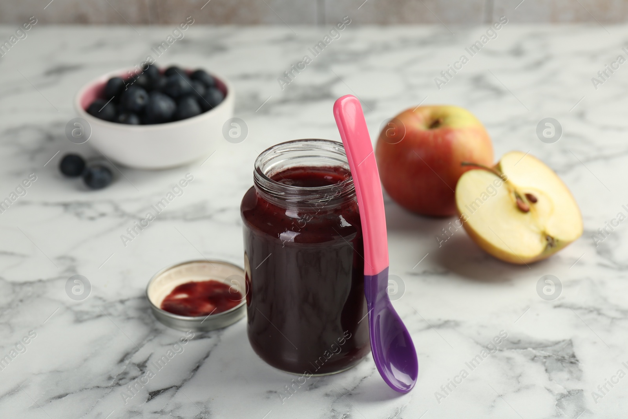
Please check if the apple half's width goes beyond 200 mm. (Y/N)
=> N
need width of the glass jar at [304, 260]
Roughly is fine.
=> 59 mm
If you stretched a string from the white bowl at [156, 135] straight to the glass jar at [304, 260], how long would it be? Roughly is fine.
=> 204 mm
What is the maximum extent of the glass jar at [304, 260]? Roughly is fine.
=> 118 mm
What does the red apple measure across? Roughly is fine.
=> 72 mm
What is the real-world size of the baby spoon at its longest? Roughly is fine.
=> 148 mm
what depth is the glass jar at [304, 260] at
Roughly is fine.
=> 454 mm
